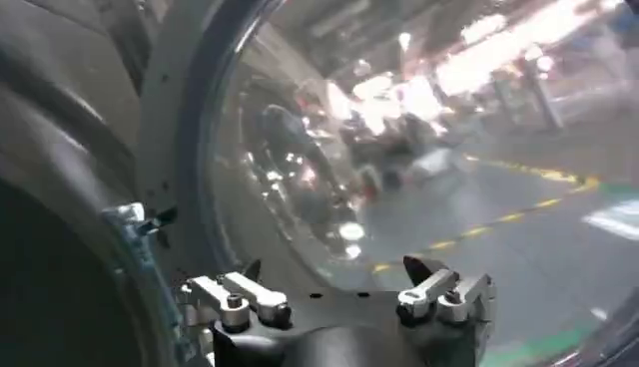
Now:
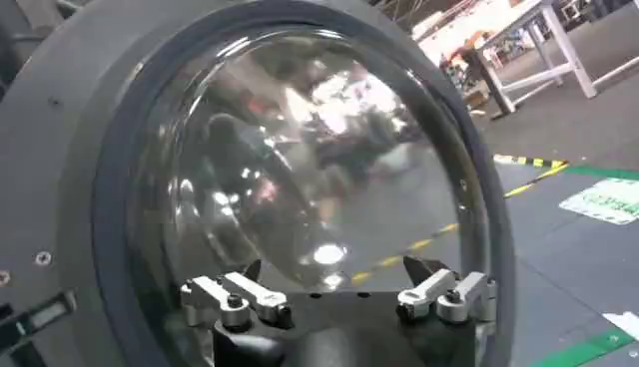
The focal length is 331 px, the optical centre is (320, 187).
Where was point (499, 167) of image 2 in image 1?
[534, 179]
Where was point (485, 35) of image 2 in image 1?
[542, 45]
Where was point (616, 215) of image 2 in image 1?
[634, 232]
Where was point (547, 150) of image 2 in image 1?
[586, 167]
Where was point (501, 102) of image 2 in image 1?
[550, 116]
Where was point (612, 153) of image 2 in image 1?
out of view
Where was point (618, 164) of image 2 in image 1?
out of view
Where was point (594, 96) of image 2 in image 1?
out of view
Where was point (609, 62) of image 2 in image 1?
out of view
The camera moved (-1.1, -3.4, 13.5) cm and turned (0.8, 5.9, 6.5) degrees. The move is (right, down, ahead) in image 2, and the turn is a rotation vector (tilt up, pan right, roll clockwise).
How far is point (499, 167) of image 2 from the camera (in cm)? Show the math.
Same point in image 1: (534, 179)
Lens distortion: small
Corrected for the turn = (534, 179) rotated by (-0.8, -5.9, -6.5) degrees = (487, 163)
Parallax in x = 487 − 499 = -12 px
Pixels from centre = 487 − 320 = 167 px
Depth = (focal length × move right − pixels from centre × move ahead) ÷ parallax = (331 × (-1.1) − 167 × 13.5) ÷ (-12) = (-364.1 − 2254.5) ÷ (-12) = -2618.6 ÷ (-12) = 218.2 cm
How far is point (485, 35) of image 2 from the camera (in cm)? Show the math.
Same point in image 1: (542, 45)
Lens distortion: small
Corrected for the turn = (542, 45) rotated by (-0.8, -5.9, -6.5) degrees = (479, 38)
Parallax in x = 479 − 485 = -6 px, too small to triangulate
Estimated depth ≈ 323.7 cm
